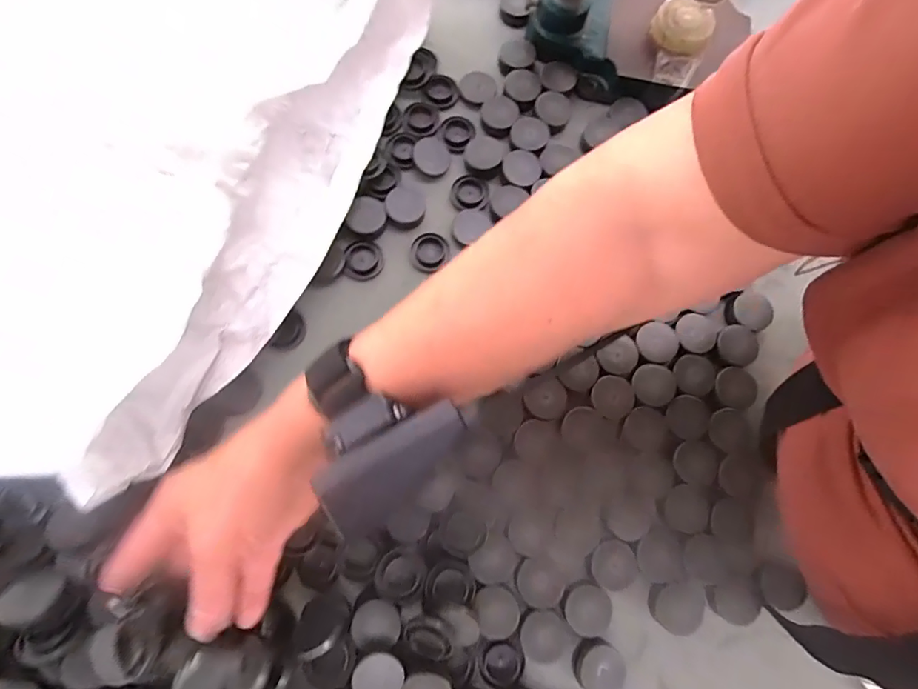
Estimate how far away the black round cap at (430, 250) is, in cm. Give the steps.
Edges: (429, 232), (429, 273)
Real size ≈ 3.3 cm
Apparent size = 273 - 232 = 41 px
Focal length ≈ 480 px
Depth = focal length * real size / apparent size = 480 * 3.3 / 41 = 38.6 cm
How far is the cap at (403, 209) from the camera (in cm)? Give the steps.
Edges: (405, 185), (405, 229)
Real size ≈ 3.6 cm
Apparent size = 229 - 185 = 44 px
Depth = focal length * real size / apparent size = 480 * 3.6 / 44 = 39.3 cm
